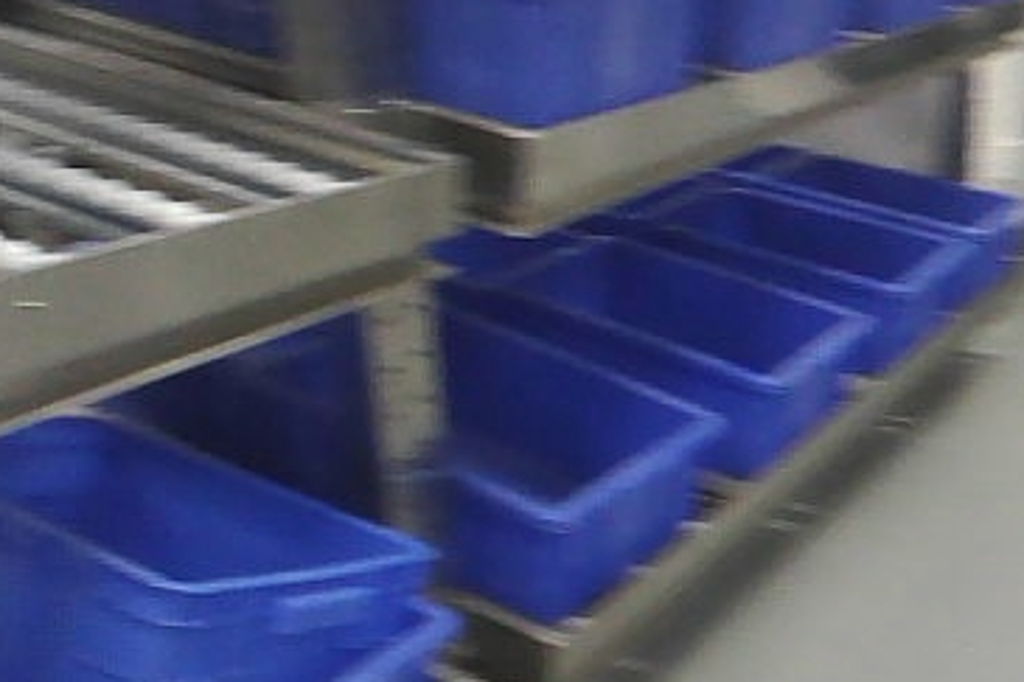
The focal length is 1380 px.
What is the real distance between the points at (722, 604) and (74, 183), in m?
1.233
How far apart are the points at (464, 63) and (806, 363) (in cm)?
81.5
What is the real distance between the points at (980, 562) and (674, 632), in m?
0.481
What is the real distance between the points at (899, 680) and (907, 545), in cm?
39.8
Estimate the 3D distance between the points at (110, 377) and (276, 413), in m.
0.685
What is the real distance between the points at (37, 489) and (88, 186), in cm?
38.5
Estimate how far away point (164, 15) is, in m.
1.636
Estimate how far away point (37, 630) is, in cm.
104.4
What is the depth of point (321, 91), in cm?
126.1
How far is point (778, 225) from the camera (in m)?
2.617
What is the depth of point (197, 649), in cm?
103.0
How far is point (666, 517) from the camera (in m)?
1.742
